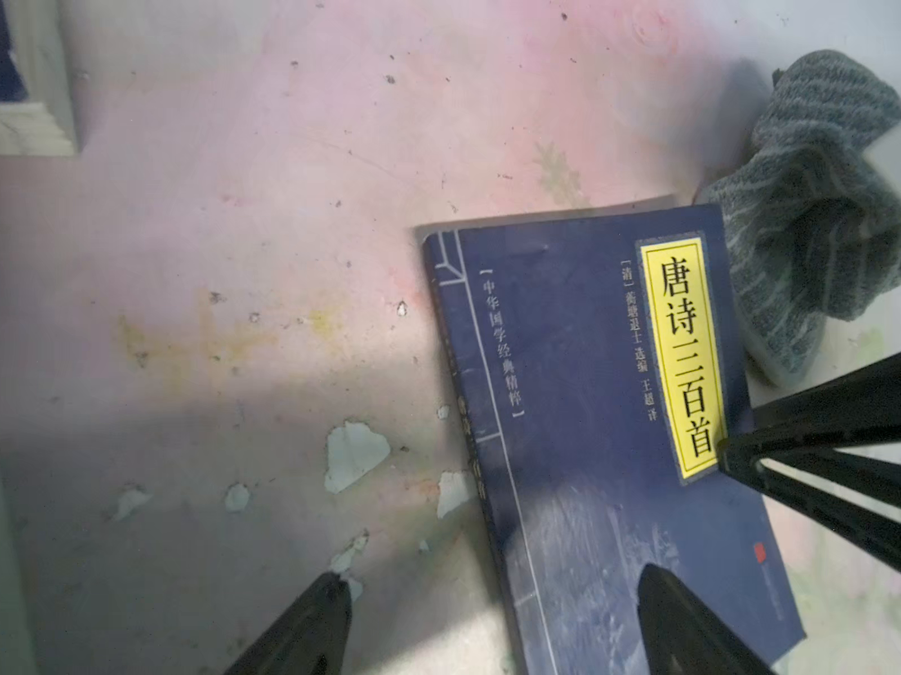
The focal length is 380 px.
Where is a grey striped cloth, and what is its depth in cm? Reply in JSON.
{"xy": [812, 233], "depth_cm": 18.7}
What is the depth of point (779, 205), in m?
0.181
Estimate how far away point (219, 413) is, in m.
0.102
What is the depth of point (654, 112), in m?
0.183
